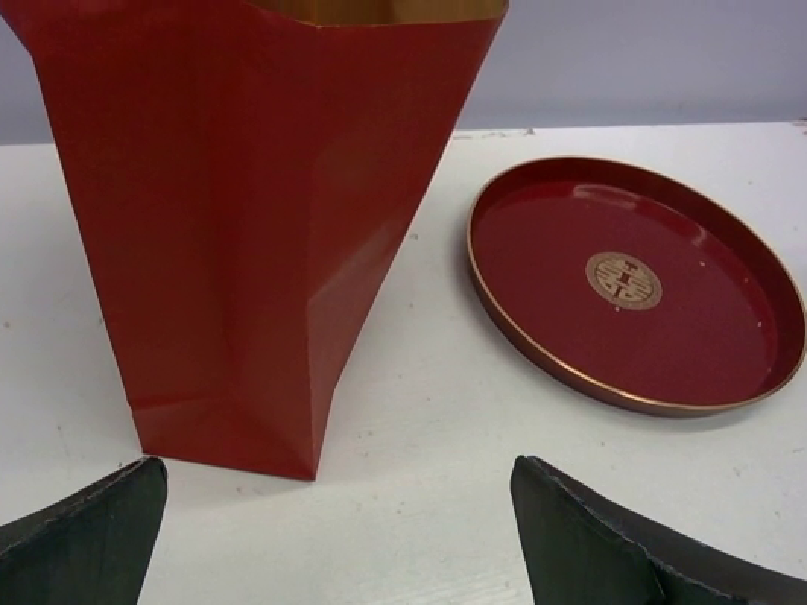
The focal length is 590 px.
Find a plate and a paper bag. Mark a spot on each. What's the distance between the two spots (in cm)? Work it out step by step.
Plate: at (628, 285), depth ≈ 52.9 cm
Paper bag: at (253, 145), depth ≈ 22.0 cm
Difference in the image plane ≈ 27.1 cm
Depth difference = 52.9 − 22.0 = 30.9 cm
Total distance = √(difference in the image plane² + depth difference²) = √(27.1² + 30.9²) = 41.1 cm
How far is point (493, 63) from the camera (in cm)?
62.7
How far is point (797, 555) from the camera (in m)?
0.395
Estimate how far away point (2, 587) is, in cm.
8.0
